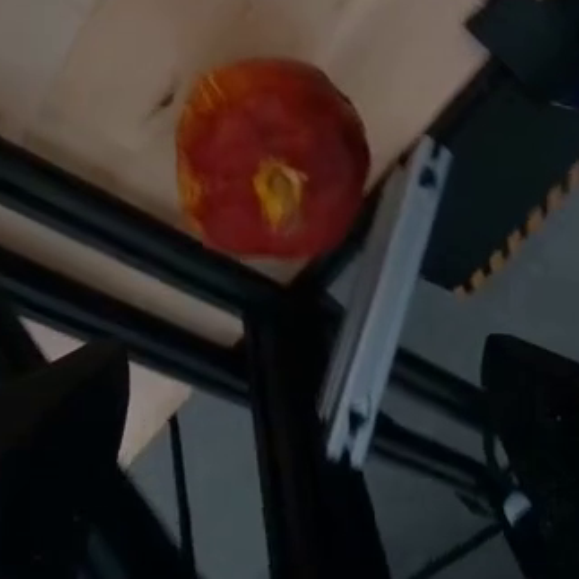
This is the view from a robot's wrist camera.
Still short of the small red apple after the jaws advance 5 cm straight ahead?
A) Yes
B) No
Answer: A)
Shift needed to aim at the small red apple, excluding any forward motion?
A) left: 1 cm, up: 2 cm
B) left: 1 cm, down: 2 cm
Answer: A)
